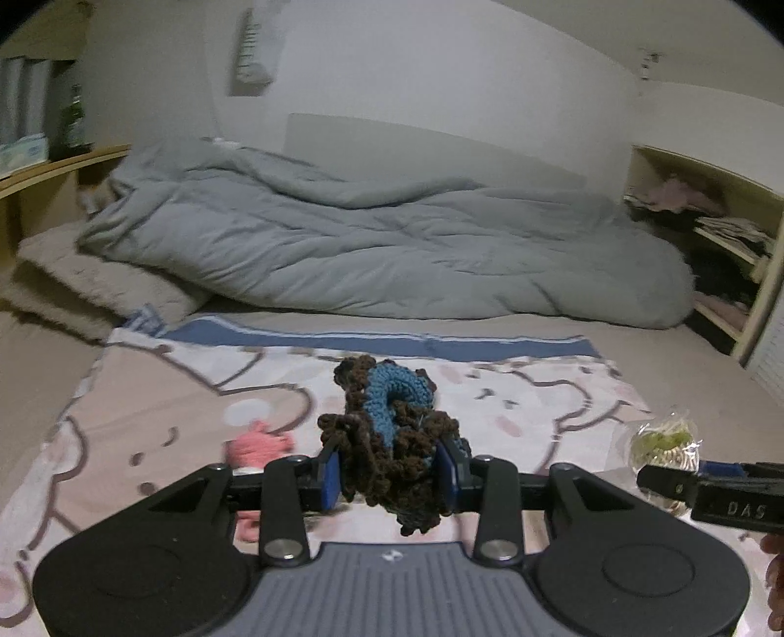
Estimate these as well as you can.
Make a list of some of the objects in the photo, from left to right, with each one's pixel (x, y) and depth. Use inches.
- cartoon print blanket: [152, 411]; 16.1 in
- gray comforter: [254, 227]; 26.7 in
- pink crocheted toy: [256, 448]; 14.5 in

